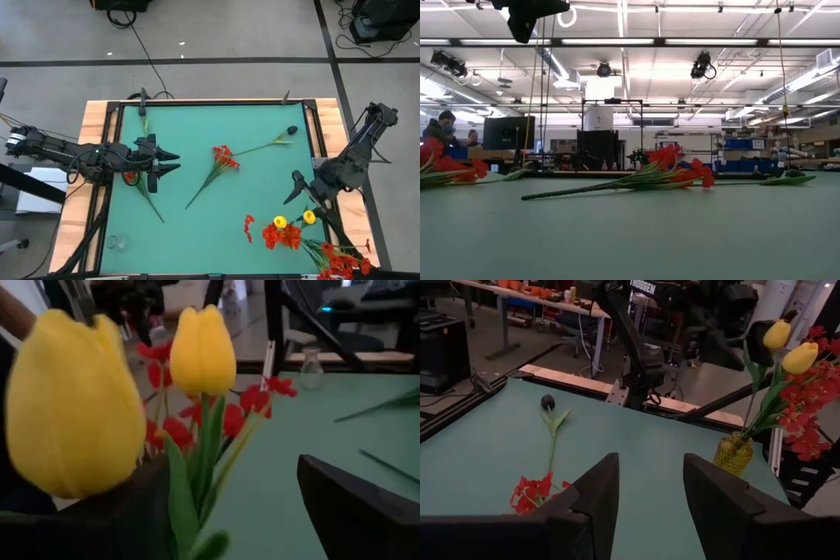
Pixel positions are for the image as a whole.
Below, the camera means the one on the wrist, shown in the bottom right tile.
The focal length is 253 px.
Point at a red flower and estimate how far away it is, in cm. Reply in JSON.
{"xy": [534, 493], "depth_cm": 35.9}
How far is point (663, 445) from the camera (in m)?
0.619
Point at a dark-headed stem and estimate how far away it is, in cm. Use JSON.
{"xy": [547, 402], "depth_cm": 65.2}
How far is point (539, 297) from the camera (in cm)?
277.8
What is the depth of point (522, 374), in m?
0.780
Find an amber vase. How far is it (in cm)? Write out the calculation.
Pixel: (733, 452)
Opposite edges: (719, 443), (749, 460)
Size in pixels = sqrt((749 - 719)**2 + (460 - 443)**2) = 34 px
Real size ~ 7.4 cm
Distance from the camera = focal length * real size / size in pixels = 253 * 7.4 / 34 = 55.1 cm
